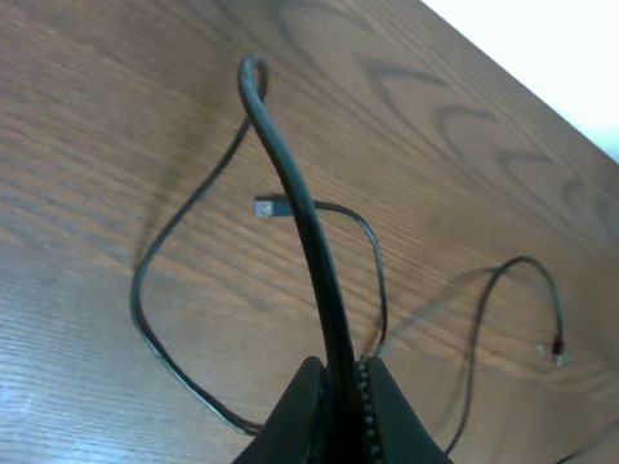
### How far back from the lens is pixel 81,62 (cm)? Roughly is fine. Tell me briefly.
Pixel 81,62 sits 30 cm from the camera.

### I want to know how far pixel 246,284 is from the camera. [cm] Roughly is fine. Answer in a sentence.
The distance from the camera to pixel 246,284 comes out to 35 cm.

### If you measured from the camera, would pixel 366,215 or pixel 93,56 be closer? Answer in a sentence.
Weighing pixel 366,215 against pixel 93,56 for camera distance, the nearer is pixel 93,56.

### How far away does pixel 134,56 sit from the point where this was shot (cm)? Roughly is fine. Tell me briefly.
Looking through the camera, pixel 134,56 is about 31 cm away.

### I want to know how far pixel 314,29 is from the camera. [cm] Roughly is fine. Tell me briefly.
The distance from the camera to pixel 314,29 is 38 cm.

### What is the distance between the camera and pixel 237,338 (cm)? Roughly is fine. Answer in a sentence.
The distance from the camera to pixel 237,338 comes out to 35 cm.

